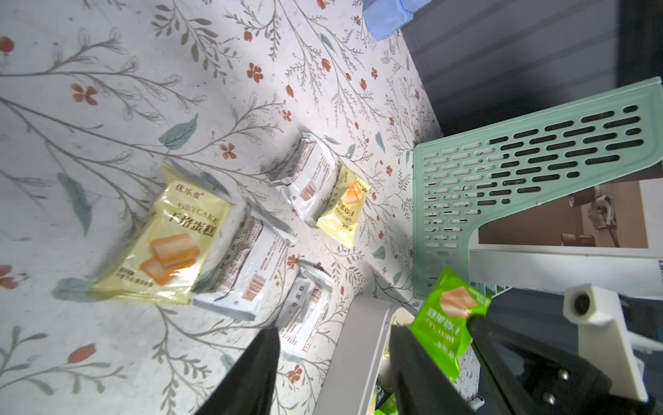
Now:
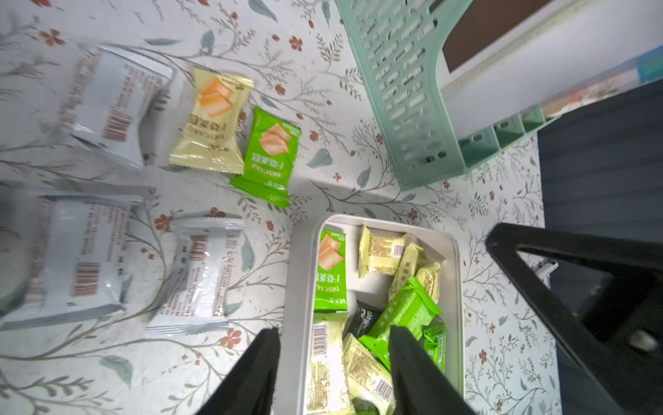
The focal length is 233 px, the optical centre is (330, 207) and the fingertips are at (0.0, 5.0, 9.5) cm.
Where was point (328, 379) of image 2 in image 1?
out of view
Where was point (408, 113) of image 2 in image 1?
[440, 249]
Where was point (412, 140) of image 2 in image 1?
[436, 266]
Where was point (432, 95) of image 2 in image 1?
[462, 248]
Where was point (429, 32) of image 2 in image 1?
[473, 214]
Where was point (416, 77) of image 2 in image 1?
[454, 232]
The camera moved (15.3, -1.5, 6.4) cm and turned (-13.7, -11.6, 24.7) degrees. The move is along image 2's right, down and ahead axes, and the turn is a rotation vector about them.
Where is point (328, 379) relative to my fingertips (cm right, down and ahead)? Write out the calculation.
Same point in image 1: out of view, so can't triangulate
Estimated depth ≈ 18.7 cm
Right of the camera ≈ -0.2 cm
Down from the camera ≈ 12.9 cm
From the fingertips = (right, down, depth) - fingertips = (-0.2, 12.9, 18.7) - (0.0, 5.0, 9.5) = (-0.2, 7.9, 9.2) cm
Would closing now pinch that exact spot? no
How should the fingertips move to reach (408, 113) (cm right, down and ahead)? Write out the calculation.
Same point in image 1: (440, 249)
Lens distortion: small
Without the rotation = (440, 249) rotated by (13.7, 11.6, -24.7) degrees = (502, 128)
Parallax in x = 502 - 408 = 94 px
Pixels from centre = 502 - 330 = 172 px
Depth = (focal length · move right - pixels from centre · move ahead) / parallax = (233 · 15.3 - 172 · 6.4) / 94 = (3564.9 - 1100.8) / 94 = 2464.1 / 94 = 26.2 cm
Right of the camera ≈ 8.8 cm
Down from the camera ≈ -9.9 cm
From the fingertips = (right, down, depth) - fingertips = (8.8, -9.9, 26.2) - (0.0, 5.0, 9.5) = (8.8, -14.9, 16.7) cm
Would closing now pinch that exact spot? no
